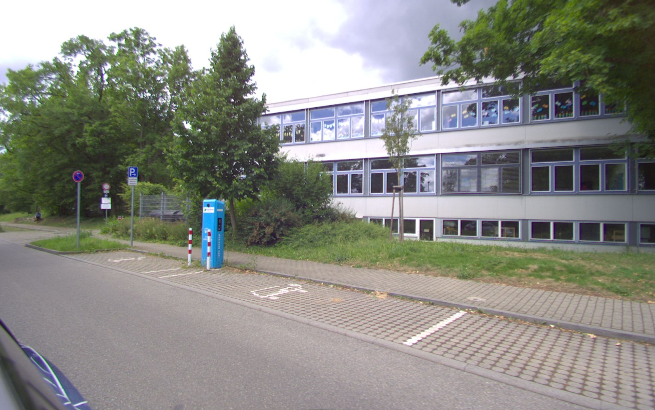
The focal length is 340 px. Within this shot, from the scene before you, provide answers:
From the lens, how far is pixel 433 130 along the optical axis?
21.4 meters

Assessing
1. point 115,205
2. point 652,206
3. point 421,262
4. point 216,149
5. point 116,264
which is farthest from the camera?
point 115,205

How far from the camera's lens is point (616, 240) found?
62.6 feet

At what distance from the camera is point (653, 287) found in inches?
219

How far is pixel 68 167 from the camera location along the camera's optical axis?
33.1 metres

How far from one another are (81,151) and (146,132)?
23.9ft

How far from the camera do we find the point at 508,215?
63.1ft

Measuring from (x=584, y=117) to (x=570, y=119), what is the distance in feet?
1.88

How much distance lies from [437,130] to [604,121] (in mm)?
8208

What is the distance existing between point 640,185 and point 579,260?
1255 cm

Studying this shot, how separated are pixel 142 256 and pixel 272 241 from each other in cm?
473

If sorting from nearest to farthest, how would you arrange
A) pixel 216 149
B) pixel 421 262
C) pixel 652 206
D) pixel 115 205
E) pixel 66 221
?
pixel 421 262 < pixel 216 149 < pixel 652 206 < pixel 115 205 < pixel 66 221

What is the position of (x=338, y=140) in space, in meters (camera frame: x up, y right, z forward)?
(4.32, 1.16, 24.10)

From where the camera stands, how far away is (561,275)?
6.51 m

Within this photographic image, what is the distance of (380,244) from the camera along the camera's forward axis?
1136cm

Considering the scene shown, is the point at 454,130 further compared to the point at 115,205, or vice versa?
the point at 115,205

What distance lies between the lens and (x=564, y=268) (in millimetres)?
6789

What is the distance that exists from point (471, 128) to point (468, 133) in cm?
30

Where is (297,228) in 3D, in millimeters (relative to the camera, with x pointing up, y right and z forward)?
(-903, -942, 12819)

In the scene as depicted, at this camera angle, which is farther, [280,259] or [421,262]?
[280,259]

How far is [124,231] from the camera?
58.8 feet

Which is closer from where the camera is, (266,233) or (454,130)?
(266,233)

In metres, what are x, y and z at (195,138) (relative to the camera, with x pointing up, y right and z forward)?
(2.18, -4.38, 11.76)
